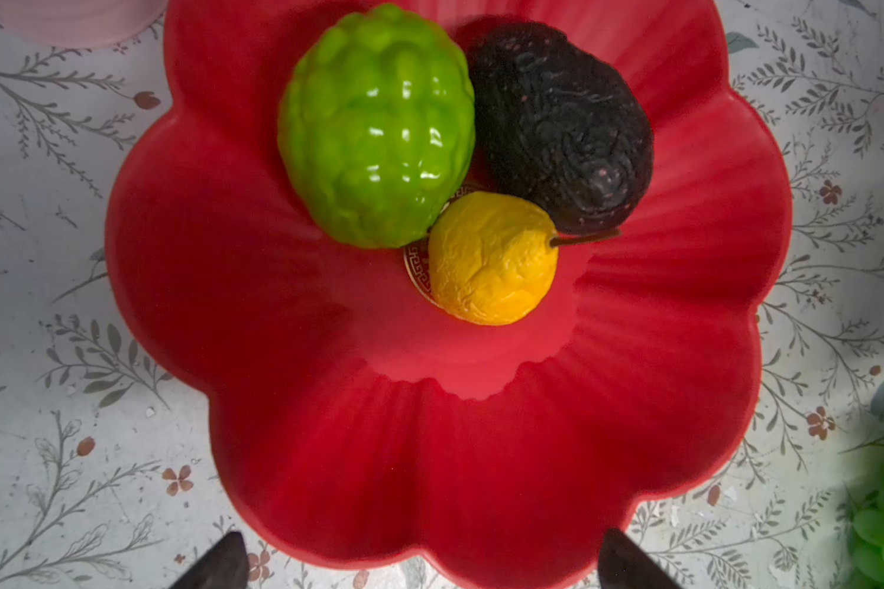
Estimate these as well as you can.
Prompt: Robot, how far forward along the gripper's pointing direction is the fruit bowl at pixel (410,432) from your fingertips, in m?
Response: About 0.077 m.

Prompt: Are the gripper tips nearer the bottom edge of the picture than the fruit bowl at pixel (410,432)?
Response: Yes.

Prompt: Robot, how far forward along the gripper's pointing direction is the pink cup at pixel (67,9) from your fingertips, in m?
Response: About 0.124 m.

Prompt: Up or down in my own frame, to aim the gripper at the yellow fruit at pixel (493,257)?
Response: It's up in the gripper's frame.

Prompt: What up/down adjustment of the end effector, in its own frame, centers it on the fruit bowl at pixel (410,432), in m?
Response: Go 0.031 m down.

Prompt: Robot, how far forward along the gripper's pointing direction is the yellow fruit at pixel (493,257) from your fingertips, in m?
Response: About 0.075 m.

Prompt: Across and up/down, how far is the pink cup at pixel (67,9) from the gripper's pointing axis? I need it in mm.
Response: You'd move 131 mm to the left and 120 mm up.

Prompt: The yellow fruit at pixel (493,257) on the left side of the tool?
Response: No.

